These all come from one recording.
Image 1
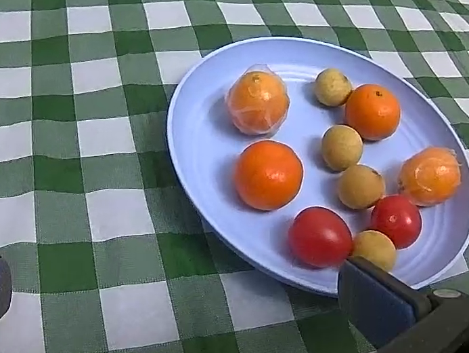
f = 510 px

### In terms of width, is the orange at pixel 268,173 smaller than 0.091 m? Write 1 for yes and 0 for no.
1

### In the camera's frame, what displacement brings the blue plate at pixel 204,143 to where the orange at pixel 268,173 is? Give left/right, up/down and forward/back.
Right by 0.032 m, then down by 0.016 m, then back by 0.039 m

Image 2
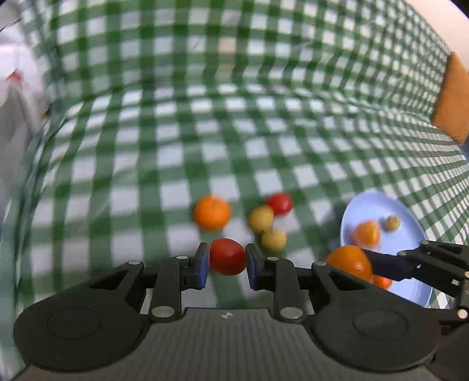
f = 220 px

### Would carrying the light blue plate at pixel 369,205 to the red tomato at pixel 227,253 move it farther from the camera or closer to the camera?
Closer

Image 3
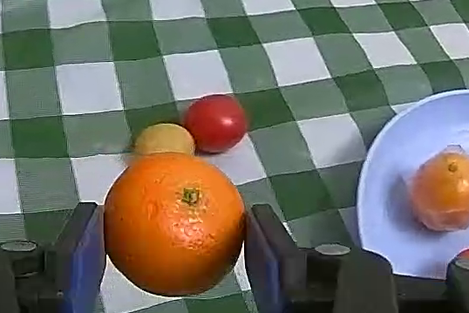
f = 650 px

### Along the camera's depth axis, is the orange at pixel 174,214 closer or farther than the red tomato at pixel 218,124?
Closer

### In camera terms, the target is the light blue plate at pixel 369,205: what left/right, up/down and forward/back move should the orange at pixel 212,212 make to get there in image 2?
Right by 0.226 m, then up by 0.002 m, then forward by 0.053 m

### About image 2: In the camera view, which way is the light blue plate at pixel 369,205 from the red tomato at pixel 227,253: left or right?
Right

